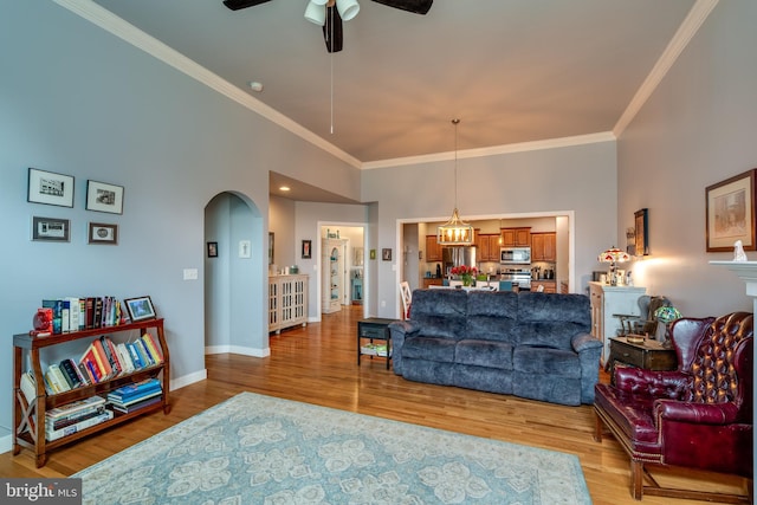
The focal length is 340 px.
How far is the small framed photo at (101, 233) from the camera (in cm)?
286.7
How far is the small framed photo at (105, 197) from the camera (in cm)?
287.3
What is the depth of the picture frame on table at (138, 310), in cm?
295.9
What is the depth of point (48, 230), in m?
2.533
